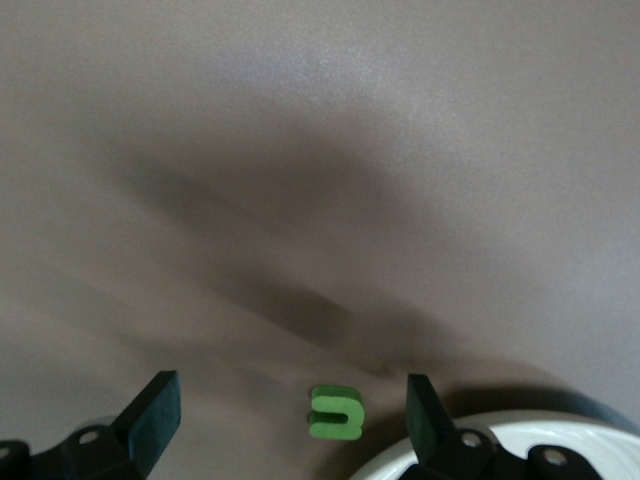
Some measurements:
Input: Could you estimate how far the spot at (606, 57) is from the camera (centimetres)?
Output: 13.8 centimeters
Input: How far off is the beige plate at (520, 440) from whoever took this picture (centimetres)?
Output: 17.8 centimeters
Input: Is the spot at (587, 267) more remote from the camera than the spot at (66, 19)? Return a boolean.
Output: True
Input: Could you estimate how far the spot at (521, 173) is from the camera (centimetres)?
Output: 15.0 centimeters
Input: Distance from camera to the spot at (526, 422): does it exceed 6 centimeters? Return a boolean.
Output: True
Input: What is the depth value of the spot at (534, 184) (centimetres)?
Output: 15.1 centimeters
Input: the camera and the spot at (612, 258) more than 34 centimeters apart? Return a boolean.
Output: False
